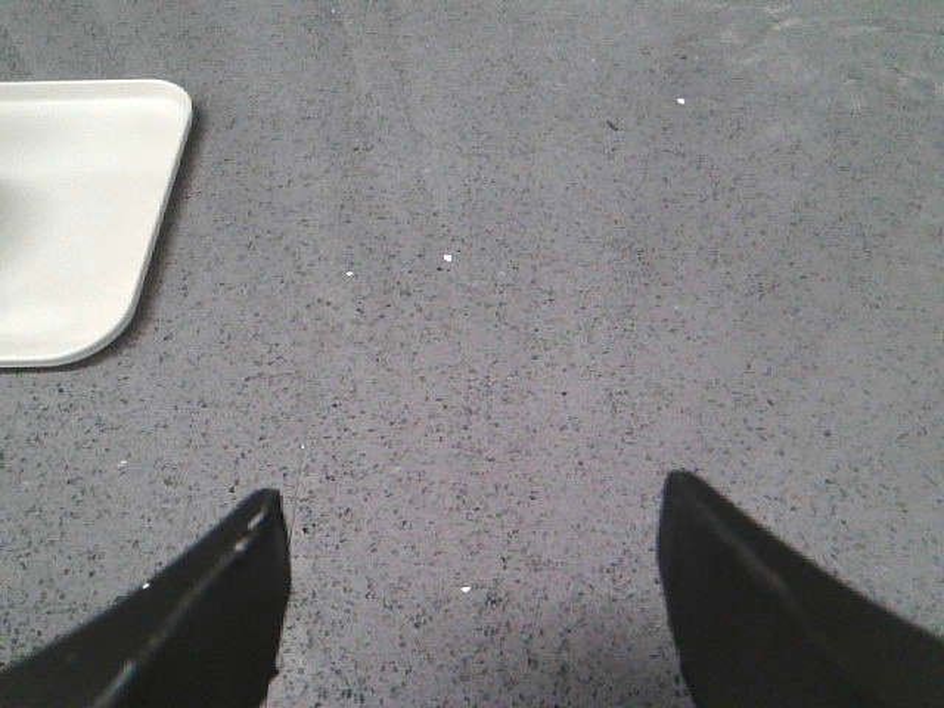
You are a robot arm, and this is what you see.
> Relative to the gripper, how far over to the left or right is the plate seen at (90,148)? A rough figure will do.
left by 0.23 metres
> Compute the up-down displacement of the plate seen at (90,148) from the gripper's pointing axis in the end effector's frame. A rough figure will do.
up by 0.02 metres
